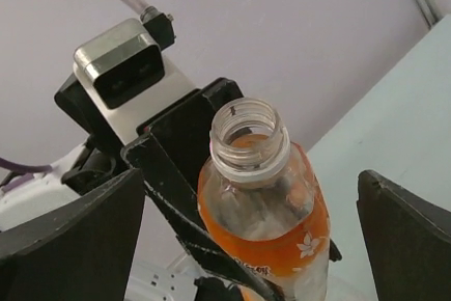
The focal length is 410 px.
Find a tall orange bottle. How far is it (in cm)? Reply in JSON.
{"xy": [261, 204], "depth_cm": 16.2}
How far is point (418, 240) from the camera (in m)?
0.09
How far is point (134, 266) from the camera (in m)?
0.59
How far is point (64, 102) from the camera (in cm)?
32.0
